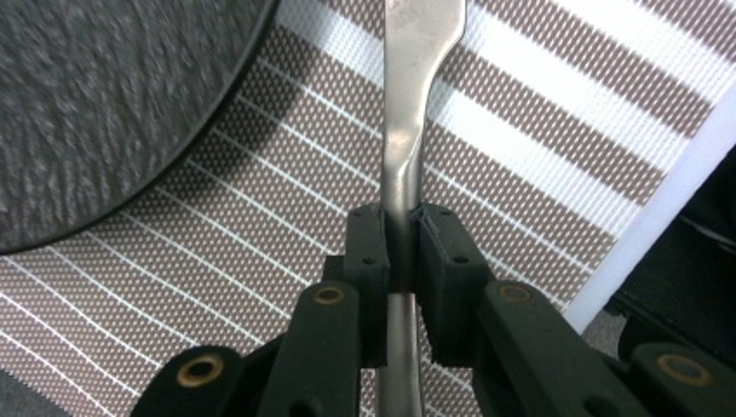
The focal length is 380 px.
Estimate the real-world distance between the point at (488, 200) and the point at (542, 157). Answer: 0.021 m
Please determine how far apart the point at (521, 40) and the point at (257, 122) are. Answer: 0.084 m
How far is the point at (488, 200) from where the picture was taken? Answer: 0.117 m
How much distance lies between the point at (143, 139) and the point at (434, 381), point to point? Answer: 0.115 m
